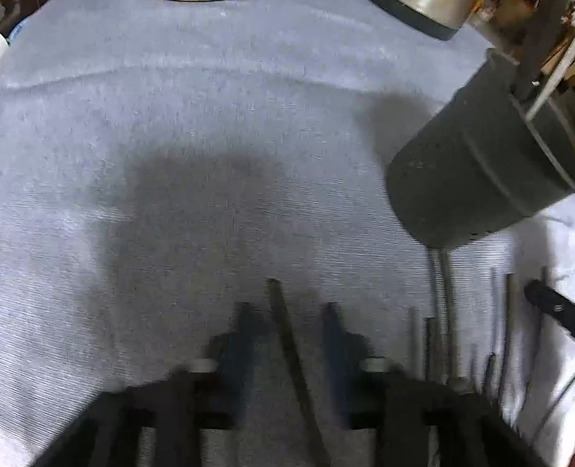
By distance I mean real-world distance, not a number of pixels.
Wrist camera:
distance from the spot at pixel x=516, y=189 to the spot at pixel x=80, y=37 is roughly 12 in
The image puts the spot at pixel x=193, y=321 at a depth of 5 in.
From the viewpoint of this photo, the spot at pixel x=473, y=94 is 4 in away.
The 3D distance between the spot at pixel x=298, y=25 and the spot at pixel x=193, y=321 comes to 10 in.
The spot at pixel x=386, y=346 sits 5 in from the camera.
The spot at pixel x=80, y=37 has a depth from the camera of 6 in.
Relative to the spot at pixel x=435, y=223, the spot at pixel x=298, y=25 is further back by 3 in.
